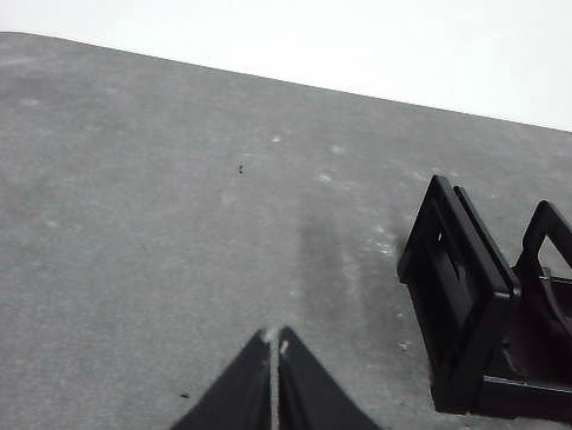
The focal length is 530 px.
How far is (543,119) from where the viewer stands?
2.416ft

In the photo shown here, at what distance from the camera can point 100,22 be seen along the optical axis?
0.678 m

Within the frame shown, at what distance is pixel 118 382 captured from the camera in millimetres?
256

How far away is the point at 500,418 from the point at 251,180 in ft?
0.859

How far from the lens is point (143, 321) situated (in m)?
0.293

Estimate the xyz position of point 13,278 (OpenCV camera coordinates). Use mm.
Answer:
(-155, 36, 302)

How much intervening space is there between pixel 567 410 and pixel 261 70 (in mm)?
545

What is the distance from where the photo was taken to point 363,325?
0.323m

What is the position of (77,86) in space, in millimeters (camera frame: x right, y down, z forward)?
(-223, -137, 568)

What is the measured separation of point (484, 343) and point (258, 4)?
1.751 ft

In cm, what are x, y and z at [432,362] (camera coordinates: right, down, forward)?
(8.3, 8.4, 30.7)

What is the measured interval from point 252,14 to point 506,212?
389mm

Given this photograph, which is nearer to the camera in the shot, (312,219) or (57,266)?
(57,266)

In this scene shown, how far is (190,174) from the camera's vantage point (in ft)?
1.464

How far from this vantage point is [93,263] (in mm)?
326

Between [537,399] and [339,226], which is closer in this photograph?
[537,399]

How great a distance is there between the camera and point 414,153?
57.7 cm

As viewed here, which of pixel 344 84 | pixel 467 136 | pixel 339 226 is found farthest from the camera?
pixel 344 84

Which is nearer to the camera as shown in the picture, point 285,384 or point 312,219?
point 285,384

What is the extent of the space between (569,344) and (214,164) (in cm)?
30.0

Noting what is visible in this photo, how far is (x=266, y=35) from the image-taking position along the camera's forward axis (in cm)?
68.3

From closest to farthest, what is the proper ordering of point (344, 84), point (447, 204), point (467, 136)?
point (447, 204) → point (467, 136) → point (344, 84)

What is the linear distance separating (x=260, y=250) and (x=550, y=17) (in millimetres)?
522
